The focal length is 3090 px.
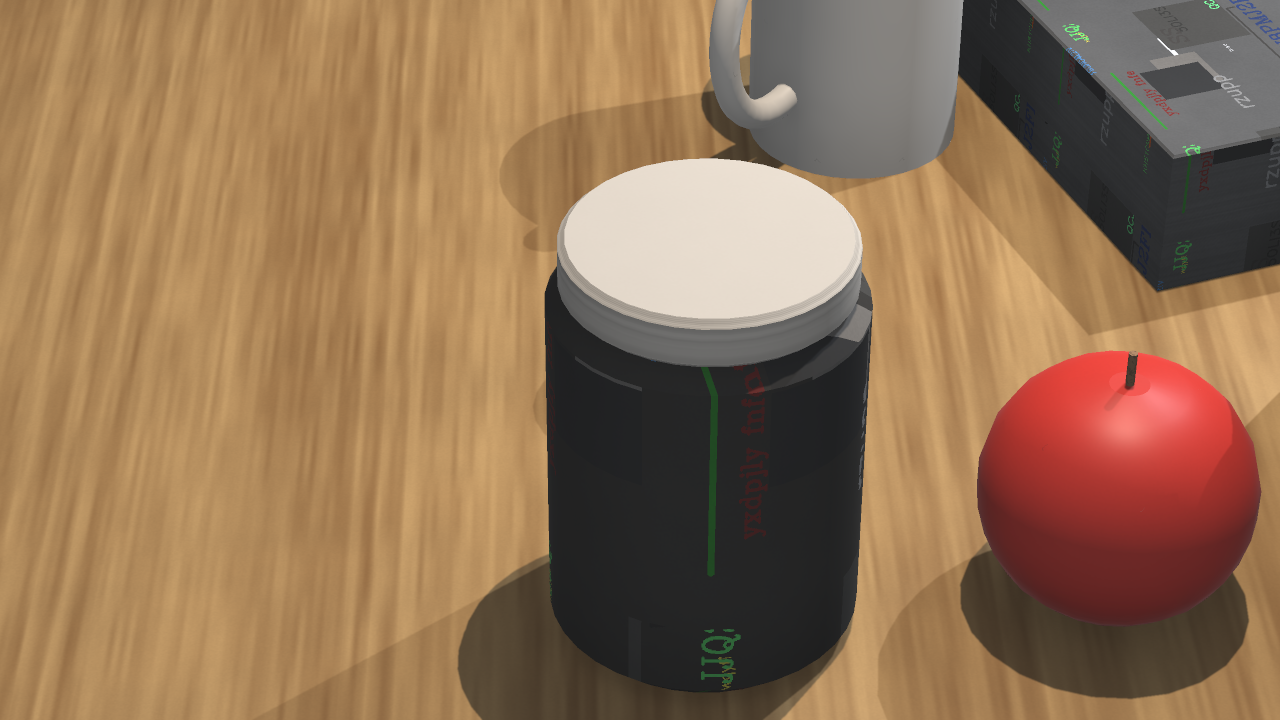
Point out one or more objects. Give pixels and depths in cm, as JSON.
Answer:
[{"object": "jar", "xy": [706, 423], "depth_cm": 78.3}]

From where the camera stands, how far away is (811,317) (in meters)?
0.78

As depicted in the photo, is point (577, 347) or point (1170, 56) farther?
point (1170, 56)

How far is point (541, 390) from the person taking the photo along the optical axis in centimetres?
95.7

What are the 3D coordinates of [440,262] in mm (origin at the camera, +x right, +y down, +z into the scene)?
(-66, -32, 1015)

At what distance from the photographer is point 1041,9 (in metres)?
1.05

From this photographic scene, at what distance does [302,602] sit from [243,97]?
282 mm

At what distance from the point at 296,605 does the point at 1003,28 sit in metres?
0.35

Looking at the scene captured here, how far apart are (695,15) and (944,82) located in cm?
13.2

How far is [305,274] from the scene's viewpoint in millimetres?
1009

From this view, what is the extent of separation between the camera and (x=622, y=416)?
789 millimetres

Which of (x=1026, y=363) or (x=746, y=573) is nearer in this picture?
(x=746, y=573)

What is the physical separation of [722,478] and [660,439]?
2.0 cm

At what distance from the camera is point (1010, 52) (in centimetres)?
106.8

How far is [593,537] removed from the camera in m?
0.82

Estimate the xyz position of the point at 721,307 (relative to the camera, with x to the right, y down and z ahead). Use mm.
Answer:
(20, -13, 775)

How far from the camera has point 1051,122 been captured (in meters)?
1.05

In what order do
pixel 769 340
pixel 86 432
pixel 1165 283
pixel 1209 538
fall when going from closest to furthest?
pixel 769 340
pixel 1209 538
pixel 86 432
pixel 1165 283
